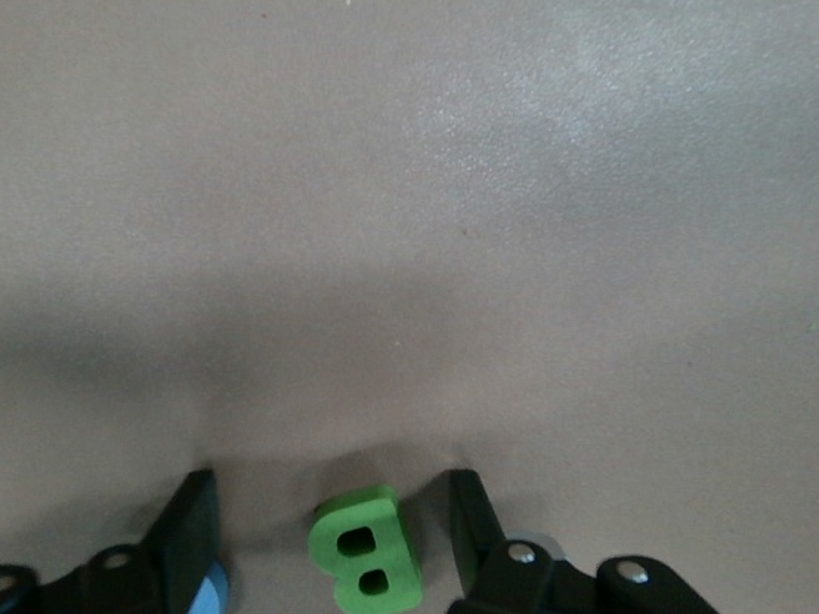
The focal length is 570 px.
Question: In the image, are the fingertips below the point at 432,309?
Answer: Yes.

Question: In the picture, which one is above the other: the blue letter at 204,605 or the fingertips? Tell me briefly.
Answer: The fingertips appear above the blue letter at 204,605 in the picture.

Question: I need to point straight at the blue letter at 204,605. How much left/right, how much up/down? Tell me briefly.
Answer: You'd go 32 mm left and 22 mm down.

